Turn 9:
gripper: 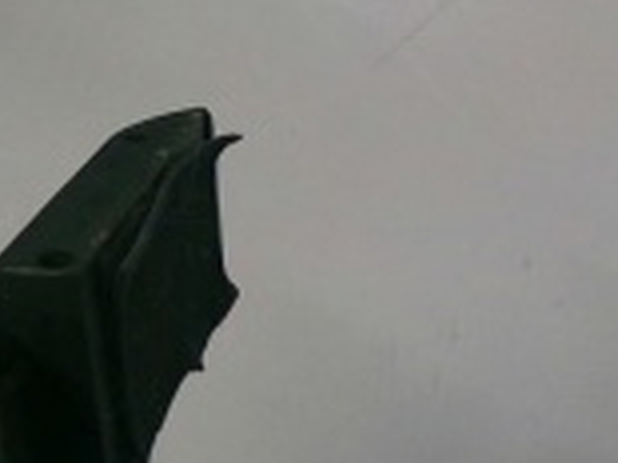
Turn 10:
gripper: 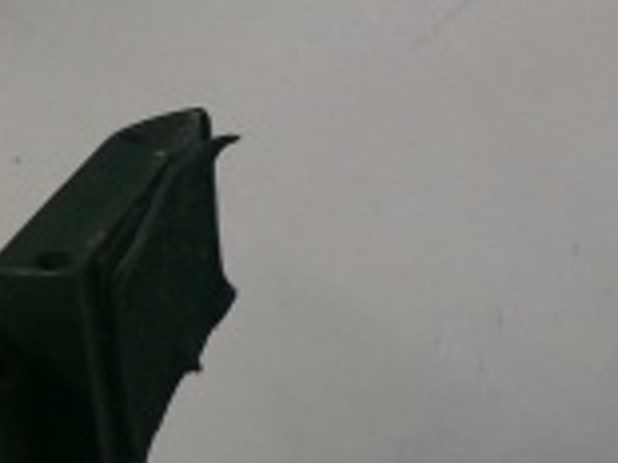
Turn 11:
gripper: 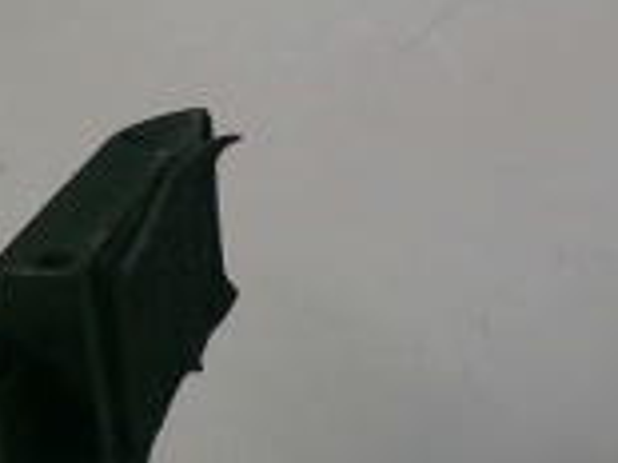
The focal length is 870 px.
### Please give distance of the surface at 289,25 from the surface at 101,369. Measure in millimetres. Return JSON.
{"result_mm": 197}

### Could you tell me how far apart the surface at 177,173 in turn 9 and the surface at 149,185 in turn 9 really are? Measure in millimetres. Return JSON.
{"result_mm": 4}

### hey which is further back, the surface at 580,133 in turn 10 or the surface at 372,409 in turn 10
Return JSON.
{"result": "surface at 580,133 in turn 10"}

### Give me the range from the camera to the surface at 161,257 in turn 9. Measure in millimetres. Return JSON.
{"result_mm": 87}

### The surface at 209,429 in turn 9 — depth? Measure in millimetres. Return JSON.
{"result_mm": 172}

